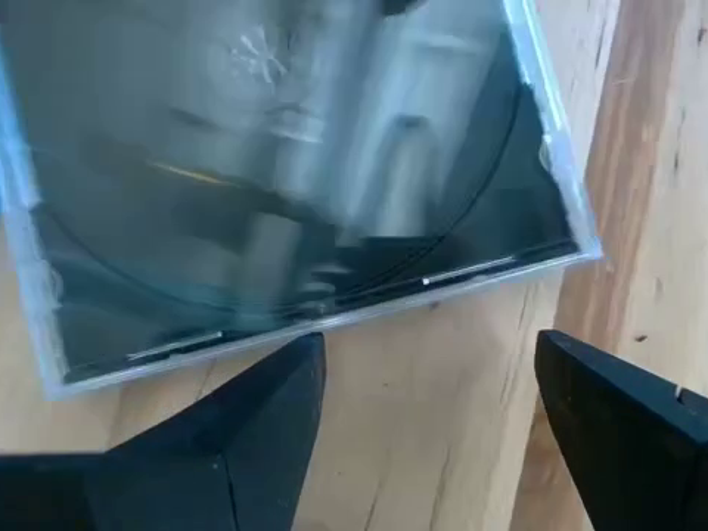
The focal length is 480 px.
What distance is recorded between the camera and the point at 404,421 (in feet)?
0.37

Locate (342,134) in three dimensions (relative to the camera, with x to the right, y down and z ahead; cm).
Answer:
(-0.3, -3.5, 12.8)

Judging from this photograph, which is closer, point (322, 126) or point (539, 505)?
point (539, 505)

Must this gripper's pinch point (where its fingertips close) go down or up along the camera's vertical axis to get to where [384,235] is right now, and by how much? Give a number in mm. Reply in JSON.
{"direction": "up", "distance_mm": 27}

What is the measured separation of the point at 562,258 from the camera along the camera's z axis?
4.66 inches

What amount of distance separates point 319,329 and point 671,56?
0.13 metres

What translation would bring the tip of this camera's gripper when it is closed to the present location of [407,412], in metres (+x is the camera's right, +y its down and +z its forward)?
(-0.006, 0.016, 0.004)

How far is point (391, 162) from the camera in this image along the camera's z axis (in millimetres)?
126

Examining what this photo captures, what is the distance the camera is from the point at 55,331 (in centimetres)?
12.1

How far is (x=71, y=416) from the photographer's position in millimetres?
118

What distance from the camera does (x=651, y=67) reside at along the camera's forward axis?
0.431 feet

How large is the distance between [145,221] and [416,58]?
8.5cm

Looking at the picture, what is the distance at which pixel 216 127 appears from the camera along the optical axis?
0.423ft

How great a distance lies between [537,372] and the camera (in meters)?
0.10

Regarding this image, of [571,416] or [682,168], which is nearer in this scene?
[571,416]

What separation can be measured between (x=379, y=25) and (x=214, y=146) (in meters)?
0.06

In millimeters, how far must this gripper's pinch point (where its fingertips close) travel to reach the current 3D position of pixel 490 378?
17

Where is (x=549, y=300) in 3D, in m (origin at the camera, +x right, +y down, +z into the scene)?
(0.049, 0.009, 0.116)

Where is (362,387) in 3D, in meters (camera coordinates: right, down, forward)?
(0.002, 0.029, 0.115)

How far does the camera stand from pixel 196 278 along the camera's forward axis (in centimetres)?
12.2

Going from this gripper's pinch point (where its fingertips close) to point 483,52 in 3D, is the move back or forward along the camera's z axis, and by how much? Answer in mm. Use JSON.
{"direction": "forward", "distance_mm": 25}

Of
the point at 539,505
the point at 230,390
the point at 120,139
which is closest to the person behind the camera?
the point at 230,390

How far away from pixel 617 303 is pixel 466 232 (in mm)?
42

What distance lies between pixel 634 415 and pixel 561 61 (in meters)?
0.11

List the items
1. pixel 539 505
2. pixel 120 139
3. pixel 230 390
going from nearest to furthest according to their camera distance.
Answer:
pixel 230 390 < pixel 539 505 < pixel 120 139

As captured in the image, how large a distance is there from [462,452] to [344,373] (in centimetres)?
3.3
